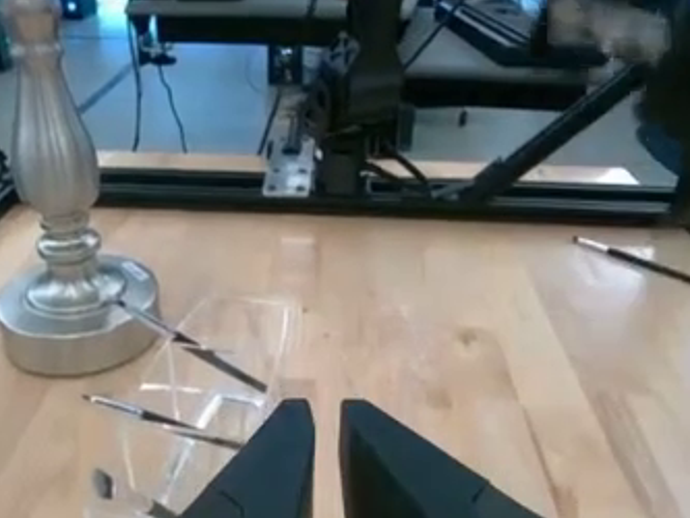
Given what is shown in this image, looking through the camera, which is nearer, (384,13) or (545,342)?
(545,342)

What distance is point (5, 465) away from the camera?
382 millimetres

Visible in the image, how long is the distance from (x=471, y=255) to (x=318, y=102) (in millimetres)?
215

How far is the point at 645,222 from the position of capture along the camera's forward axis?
751 millimetres

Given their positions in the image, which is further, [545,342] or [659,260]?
[659,260]

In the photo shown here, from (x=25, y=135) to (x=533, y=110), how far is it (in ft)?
2.741

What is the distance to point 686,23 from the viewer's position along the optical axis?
0.287 m

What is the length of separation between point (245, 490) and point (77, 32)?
5963mm

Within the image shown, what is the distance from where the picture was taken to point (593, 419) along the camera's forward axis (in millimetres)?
468

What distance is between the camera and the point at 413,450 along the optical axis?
84mm

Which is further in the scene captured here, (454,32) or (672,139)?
(454,32)

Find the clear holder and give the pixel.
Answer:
[210,413]

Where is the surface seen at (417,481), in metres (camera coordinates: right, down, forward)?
(0.008, 0.025, 0.075)

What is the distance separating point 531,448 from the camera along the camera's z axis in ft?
1.436

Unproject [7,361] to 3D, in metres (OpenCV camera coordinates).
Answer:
(-0.253, 0.076, 0.471)

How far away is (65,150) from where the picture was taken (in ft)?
1.432

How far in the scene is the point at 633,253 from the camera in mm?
694

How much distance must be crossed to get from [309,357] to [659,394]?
0.247 m
